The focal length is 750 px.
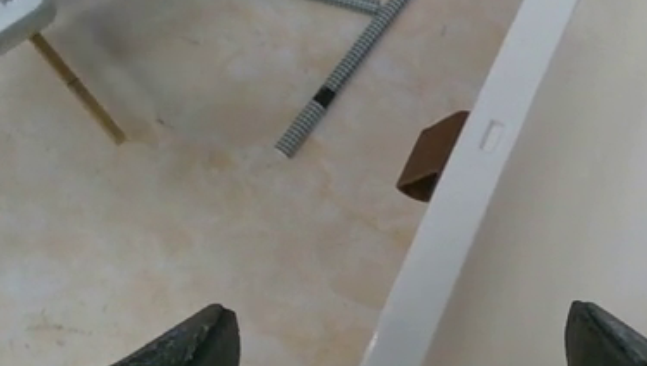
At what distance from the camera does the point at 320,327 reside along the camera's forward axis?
39.8 cm

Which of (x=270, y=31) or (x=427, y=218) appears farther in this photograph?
(x=270, y=31)

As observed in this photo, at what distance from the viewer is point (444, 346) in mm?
233

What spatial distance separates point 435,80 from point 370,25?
51 mm

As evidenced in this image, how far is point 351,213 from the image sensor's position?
414 millimetres

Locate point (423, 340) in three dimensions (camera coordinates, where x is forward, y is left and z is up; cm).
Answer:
(17.4, -2.4, -3.7)

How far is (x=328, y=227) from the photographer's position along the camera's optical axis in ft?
1.351

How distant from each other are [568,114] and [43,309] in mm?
286

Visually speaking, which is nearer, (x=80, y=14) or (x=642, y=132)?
(x=642, y=132)

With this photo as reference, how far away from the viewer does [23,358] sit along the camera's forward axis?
396 millimetres

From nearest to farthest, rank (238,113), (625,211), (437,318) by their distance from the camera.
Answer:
(437,318)
(625,211)
(238,113)

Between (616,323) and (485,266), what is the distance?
0.381 feet

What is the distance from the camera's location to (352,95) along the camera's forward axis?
43.2cm

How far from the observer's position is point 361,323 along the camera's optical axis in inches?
15.66

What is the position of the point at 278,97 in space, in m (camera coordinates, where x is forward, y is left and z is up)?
(0.432, 0.024, 0.048)

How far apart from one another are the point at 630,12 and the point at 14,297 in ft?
1.074

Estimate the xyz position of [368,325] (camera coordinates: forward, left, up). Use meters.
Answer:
(0.397, -0.025, -0.076)

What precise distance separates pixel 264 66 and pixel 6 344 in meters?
0.200

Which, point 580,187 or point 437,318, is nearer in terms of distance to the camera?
point 437,318

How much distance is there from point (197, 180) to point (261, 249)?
0.052 meters

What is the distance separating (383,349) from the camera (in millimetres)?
174

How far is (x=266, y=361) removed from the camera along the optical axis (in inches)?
15.49

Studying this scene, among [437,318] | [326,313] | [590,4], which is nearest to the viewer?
[437,318]
